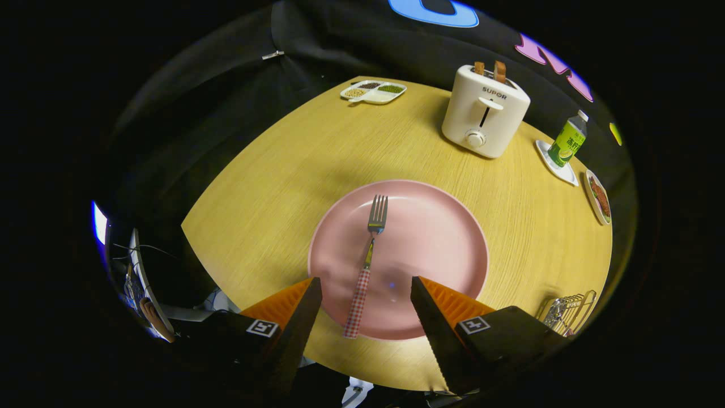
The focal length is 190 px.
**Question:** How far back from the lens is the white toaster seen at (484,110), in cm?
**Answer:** 19.6 cm

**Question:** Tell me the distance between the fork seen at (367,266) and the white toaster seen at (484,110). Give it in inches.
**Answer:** 11.7 in

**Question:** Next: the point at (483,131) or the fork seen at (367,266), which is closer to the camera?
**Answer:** the fork seen at (367,266)

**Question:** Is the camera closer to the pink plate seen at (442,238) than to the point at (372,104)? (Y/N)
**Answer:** Y

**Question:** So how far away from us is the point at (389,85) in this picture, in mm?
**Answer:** 437 mm

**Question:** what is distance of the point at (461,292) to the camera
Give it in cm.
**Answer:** 17.3 cm

